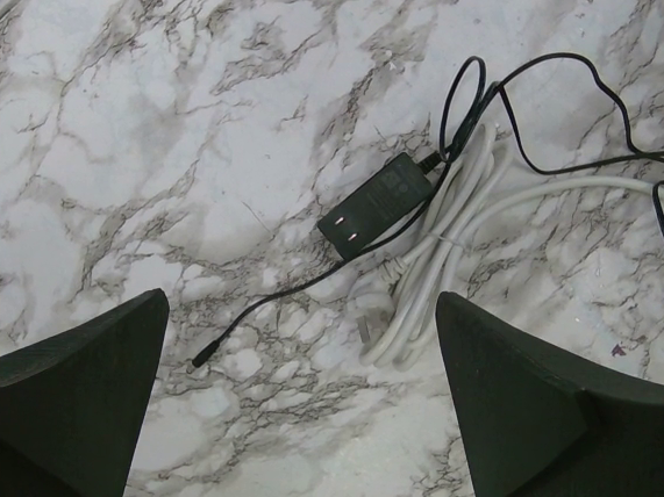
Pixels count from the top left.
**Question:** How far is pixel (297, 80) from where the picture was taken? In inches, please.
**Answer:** roughly 13.3 inches

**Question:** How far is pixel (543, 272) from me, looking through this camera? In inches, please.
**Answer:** roughly 12.8 inches

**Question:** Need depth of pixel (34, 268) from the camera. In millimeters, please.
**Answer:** roughly 367 millimeters

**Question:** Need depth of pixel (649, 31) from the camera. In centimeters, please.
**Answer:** roughly 30.9 centimeters

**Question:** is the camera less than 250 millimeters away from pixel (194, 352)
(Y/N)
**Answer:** N

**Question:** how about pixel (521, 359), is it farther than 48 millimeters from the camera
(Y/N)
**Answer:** Y

